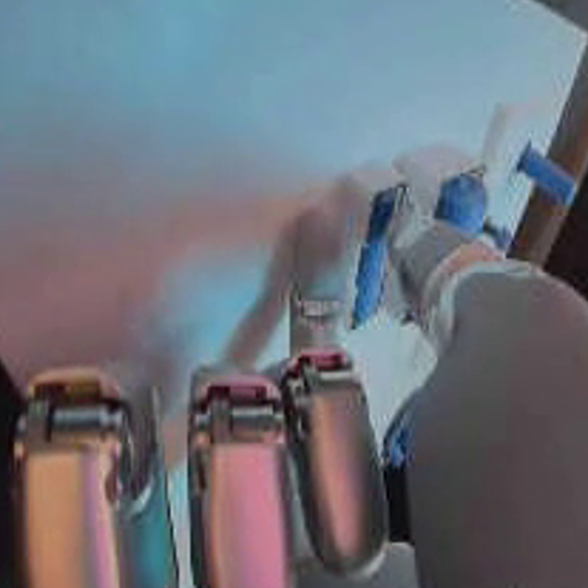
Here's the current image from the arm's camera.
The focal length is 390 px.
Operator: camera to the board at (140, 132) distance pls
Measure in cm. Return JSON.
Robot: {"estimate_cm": 7.9}
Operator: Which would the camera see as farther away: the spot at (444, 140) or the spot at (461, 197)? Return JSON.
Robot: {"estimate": "spot at (444, 140)"}
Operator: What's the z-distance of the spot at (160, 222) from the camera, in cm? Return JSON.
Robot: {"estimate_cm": 9.3}
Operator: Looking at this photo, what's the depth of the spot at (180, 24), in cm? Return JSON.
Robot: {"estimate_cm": 7.3}
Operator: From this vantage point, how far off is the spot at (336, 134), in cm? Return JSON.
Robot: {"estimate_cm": 11.9}
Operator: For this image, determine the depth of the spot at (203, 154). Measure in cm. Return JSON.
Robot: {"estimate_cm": 9.2}
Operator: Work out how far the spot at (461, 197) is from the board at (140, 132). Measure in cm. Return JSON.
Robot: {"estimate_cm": 11.7}
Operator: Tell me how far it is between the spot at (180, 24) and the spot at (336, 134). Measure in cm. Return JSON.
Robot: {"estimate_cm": 6.0}
